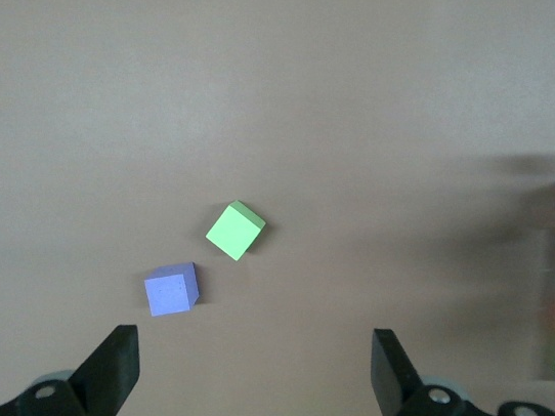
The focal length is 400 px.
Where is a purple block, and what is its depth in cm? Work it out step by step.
Position in the image: (171, 286)
Opposite edges: (146, 293), (197, 285)
Size in pixels = sqrt((197 - 146)**2 + (293 - 285)**2) = 52 px
Physical size ~ 7.8 cm
Distance = focal length * physical size / size in pixels = 400 * 7.8 / 52 = 60.0 cm
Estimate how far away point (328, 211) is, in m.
0.64
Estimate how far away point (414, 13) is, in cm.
58.6
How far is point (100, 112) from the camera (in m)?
0.63
